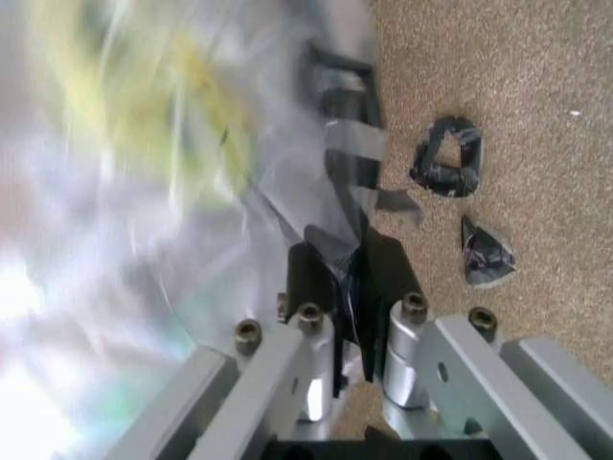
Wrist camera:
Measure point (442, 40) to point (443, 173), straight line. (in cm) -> 9.6 cm.
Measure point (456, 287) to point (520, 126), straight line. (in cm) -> 13.5 cm.
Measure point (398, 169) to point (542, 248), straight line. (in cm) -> 15.4 cm.
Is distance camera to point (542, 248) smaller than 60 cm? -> Yes.
